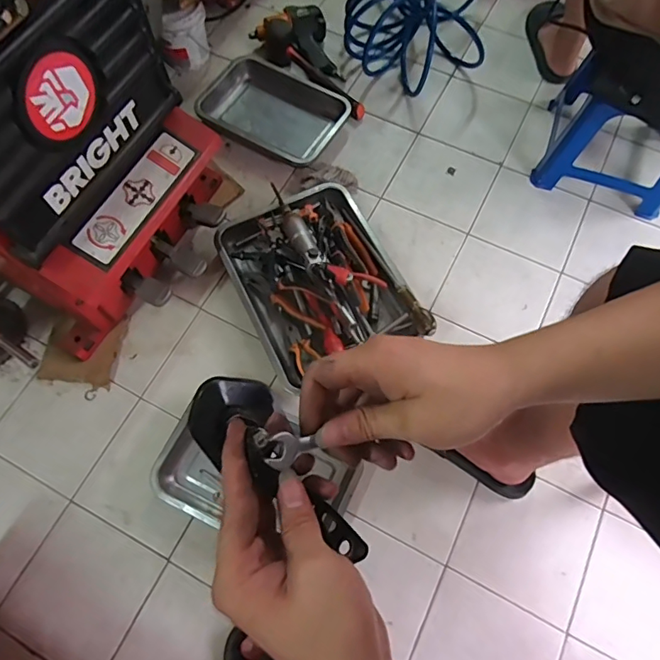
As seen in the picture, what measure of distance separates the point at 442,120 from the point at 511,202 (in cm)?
26.9

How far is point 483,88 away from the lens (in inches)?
45.85

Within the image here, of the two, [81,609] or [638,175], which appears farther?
[638,175]

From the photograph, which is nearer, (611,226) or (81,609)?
(81,609)

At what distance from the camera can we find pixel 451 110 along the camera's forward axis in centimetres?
114.3

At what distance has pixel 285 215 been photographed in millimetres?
962

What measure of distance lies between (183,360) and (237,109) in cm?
63.0

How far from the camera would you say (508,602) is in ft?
2.510

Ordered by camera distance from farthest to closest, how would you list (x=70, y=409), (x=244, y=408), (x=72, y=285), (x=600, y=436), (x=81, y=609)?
(x=70, y=409) > (x=81, y=609) > (x=72, y=285) > (x=600, y=436) > (x=244, y=408)

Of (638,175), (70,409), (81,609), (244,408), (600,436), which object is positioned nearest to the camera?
(244,408)

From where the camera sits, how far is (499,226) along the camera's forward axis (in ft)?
3.363

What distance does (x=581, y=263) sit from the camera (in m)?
0.991

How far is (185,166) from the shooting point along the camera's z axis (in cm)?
77.8

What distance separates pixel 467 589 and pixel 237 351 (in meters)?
0.566

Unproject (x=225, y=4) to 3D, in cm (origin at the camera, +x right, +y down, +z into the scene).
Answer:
(-27.4, -85.5, 126.5)

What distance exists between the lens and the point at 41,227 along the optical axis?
0.636 m

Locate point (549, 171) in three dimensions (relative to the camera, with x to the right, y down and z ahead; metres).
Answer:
(0.482, -0.347, 1.055)

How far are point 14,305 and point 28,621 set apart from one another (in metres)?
0.562

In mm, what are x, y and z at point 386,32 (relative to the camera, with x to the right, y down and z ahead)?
(145, -768, 1241)

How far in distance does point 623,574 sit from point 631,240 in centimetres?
65.5

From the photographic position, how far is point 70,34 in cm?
55.7

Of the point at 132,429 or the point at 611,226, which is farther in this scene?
the point at 611,226

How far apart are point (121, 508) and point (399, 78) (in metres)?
1.123
